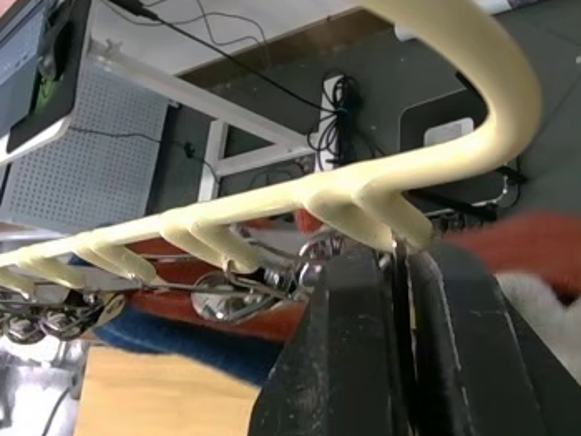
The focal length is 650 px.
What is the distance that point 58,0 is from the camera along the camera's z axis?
3.679 feet

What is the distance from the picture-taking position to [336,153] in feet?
4.166

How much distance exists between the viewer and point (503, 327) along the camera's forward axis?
7.1 centimetres

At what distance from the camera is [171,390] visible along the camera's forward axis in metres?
0.539

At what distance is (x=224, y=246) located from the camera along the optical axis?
4.10 inches

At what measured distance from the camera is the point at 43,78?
3.611 feet

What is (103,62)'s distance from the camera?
1.083 m

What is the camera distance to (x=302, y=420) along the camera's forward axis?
0.064 m

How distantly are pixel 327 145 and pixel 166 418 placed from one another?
0.828 meters

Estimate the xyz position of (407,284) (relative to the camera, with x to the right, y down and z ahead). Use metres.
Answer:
(0.016, 0.009, 0.086)

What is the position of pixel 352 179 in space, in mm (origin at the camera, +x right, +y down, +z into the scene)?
(8, -5, 87)

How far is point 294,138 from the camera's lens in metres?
1.360

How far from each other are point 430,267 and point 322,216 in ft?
0.058

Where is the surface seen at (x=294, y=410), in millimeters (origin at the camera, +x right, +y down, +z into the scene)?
(0, 19, 66)

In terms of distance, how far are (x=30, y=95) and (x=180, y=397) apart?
0.770 m
